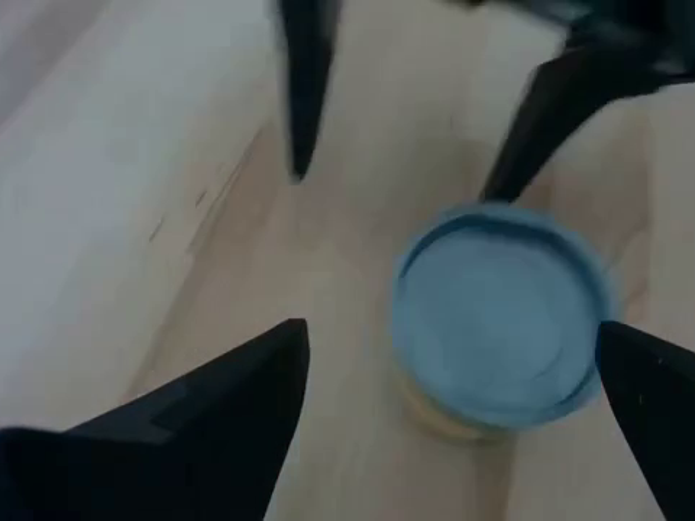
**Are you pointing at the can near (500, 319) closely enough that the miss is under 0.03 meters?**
yes

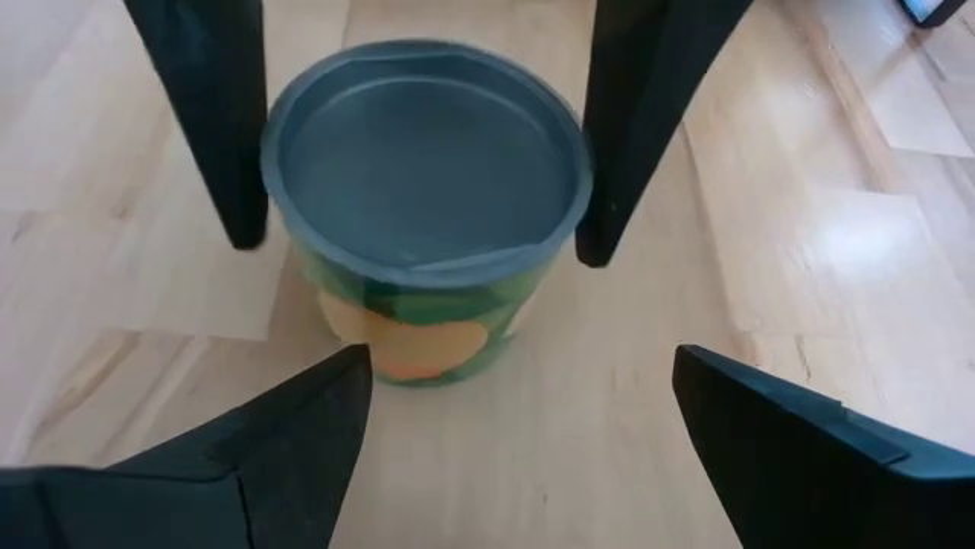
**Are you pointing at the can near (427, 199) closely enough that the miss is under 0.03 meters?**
no

